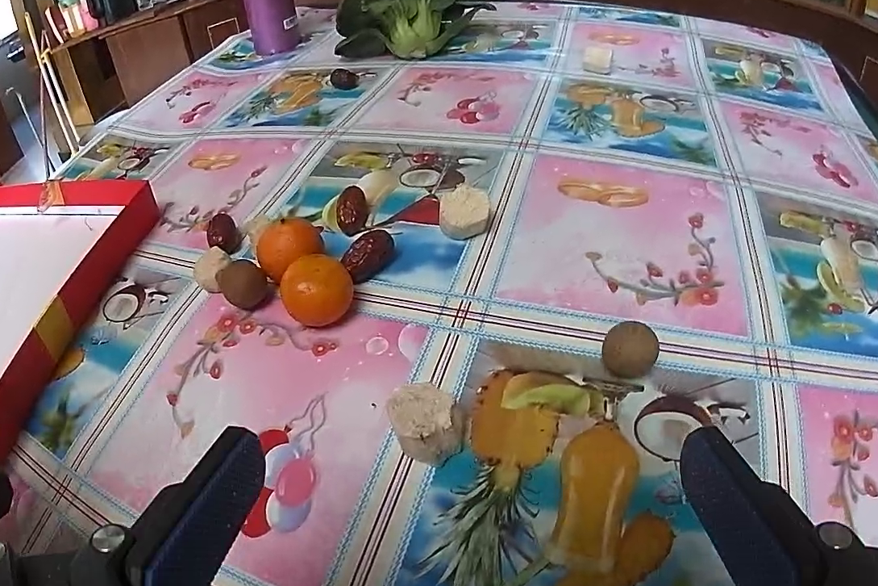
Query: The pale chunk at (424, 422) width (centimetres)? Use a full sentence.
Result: The width of the pale chunk at (424, 422) is 2.4 cm.
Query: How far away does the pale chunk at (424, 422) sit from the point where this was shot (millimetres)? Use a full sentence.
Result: Seen from the camera, the pale chunk at (424, 422) lies at a depth of 165 mm.
